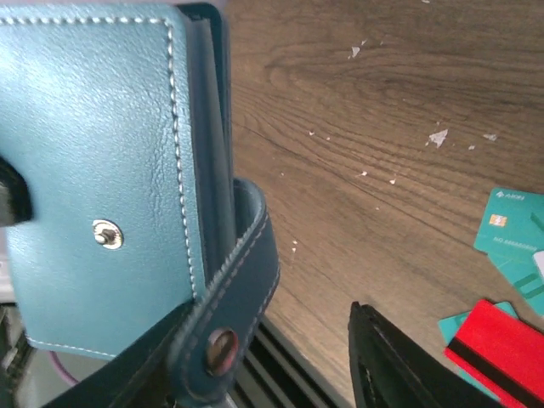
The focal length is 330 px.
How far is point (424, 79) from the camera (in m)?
0.339
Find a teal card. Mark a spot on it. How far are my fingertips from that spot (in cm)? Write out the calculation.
Where the fingertips would meet: at (275, 323), depth ≈ 9.5 cm
Teal card: at (511, 233), depth ≈ 25.8 cm
Ahead = object depth − fingertip depth = 25.8 − 9.5 = 16.3 cm
Right of the fingertips ≈ 18.8 cm
Down from the fingertips ≈ -1.1 cm
Straight-line distance = √(ahead² + right² + down²) = √(16.3² + 18.8² + (-1.1)²) = 24.9 cm
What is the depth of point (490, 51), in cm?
30.5
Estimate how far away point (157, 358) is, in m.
0.063
